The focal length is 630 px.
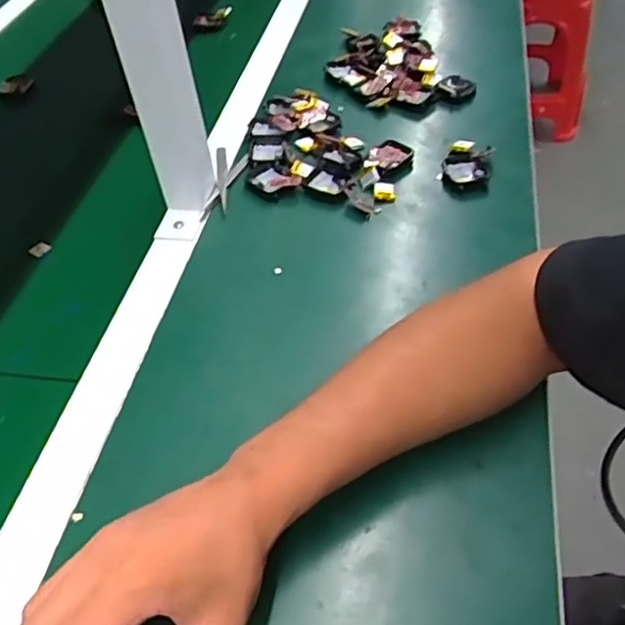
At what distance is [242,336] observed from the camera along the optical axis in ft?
1.61

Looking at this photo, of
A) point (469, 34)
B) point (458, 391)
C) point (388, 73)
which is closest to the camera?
point (458, 391)

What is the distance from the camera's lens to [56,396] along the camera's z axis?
19.02 inches

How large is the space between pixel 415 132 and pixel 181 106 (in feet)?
0.80

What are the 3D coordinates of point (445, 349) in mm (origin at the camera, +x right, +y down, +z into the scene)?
(80, 22, 376)

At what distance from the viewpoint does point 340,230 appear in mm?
560

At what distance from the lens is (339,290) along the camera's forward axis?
51.3 centimetres

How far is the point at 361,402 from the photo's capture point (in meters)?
0.36

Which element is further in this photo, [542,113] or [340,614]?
[542,113]

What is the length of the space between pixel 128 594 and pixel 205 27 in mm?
752

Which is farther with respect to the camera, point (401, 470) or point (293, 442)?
point (401, 470)

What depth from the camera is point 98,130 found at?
825 millimetres

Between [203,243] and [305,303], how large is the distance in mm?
114

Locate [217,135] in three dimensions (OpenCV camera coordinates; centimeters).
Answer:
(-20.1, -37.7, 133.8)

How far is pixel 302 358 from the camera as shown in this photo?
1.587 feet

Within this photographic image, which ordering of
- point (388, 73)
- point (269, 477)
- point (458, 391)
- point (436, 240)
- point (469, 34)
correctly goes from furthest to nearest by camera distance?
point (469, 34) → point (388, 73) → point (436, 240) → point (458, 391) → point (269, 477)

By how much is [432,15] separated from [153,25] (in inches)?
17.01

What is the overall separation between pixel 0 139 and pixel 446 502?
731 millimetres

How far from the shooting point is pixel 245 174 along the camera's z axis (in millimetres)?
606

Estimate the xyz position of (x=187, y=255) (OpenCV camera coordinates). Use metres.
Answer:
(-0.111, -0.051, 0.560)

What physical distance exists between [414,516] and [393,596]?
49 millimetres

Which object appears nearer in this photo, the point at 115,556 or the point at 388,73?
the point at 115,556

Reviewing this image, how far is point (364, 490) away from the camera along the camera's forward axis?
389 mm
